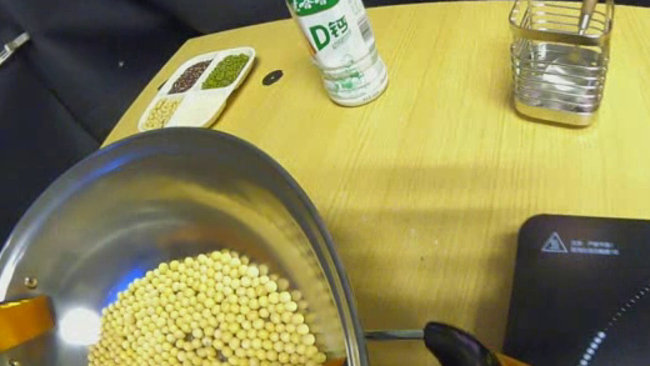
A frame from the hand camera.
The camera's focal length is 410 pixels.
In this picture, how far from the camera is pixel column 255, row 114 (centimetres)? Leave out the unit.
Answer: 46.5
I'm wondering how far pixel column 255, row 114 is from the pot at column 168, row 316. Use centimetres. Leave out the unit.
Answer: 30.6
In this picture, how far from the camera is the pot at column 168, row 316 (centimetres)? Leave out the unit.
Answer: 21.6
Of pixel column 589, row 43 and pixel column 509, row 3, is the latter farther from the camera? Write 1 for yes and 0 for no.
Answer: 1
Which is closer: pixel column 90, row 115, pixel column 471, row 241?
Answer: pixel column 471, row 241
What's the z-distance of pixel column 600, row 319 from the camera (centimetres)? Leave out the unit.
Answer: 15.4
